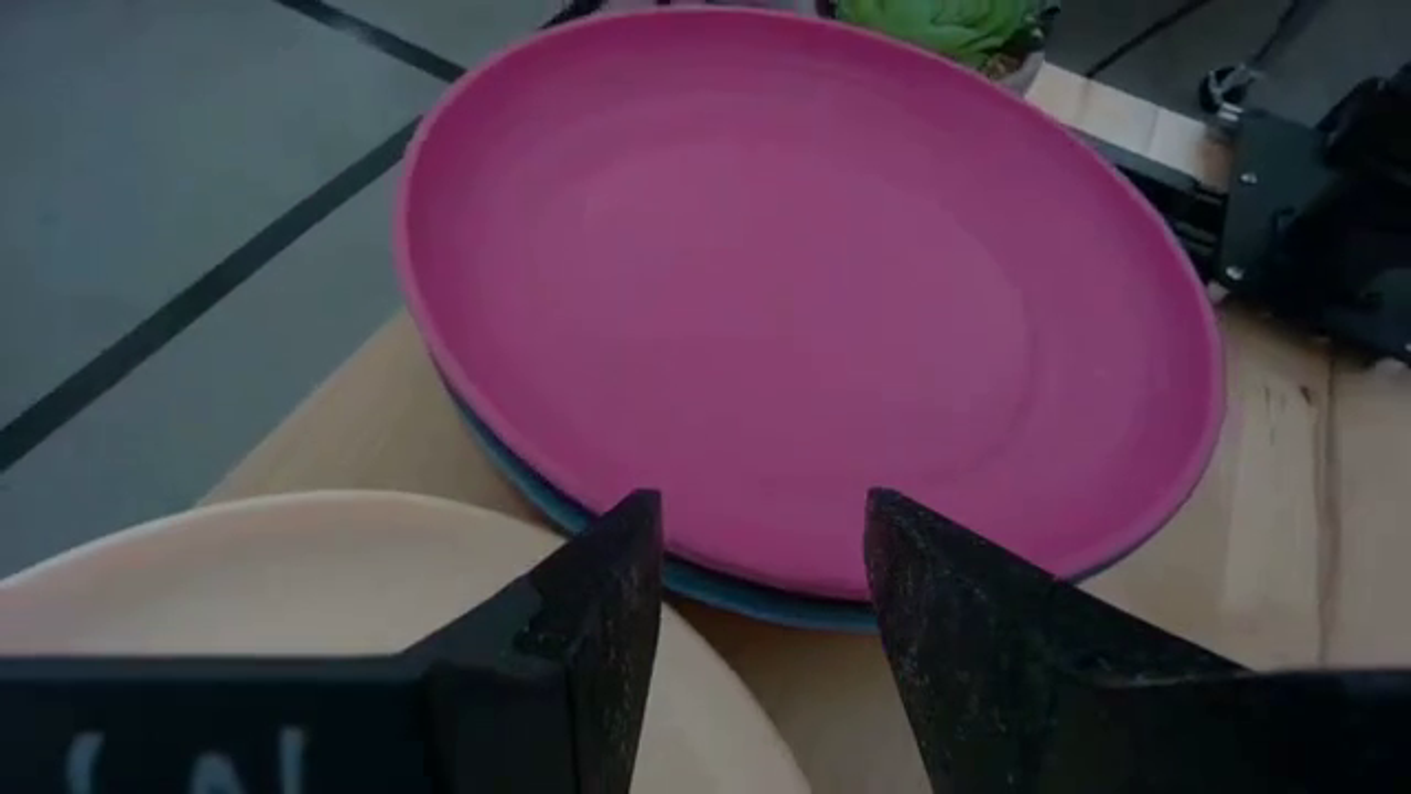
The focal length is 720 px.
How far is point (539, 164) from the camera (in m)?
0.184
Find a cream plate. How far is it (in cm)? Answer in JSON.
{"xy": [309, 596], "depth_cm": 14.6}
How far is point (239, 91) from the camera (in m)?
1.629
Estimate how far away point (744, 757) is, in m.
0.132
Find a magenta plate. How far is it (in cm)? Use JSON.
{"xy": [816, 287], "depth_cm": 19.2}
